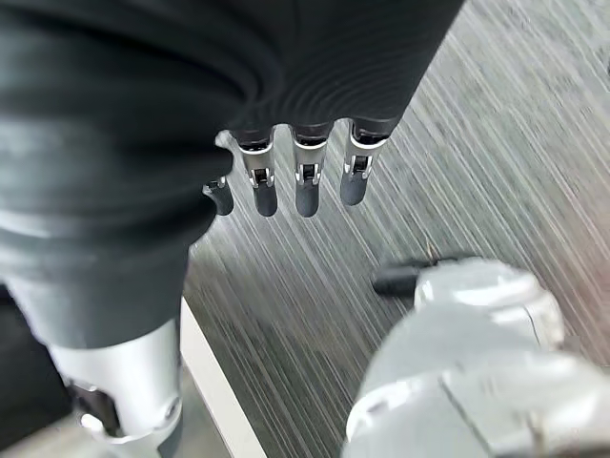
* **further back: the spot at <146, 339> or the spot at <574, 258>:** the spot at <574, 258>
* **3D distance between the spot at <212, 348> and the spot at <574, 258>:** 73.8cm
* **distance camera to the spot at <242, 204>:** 68.3cm
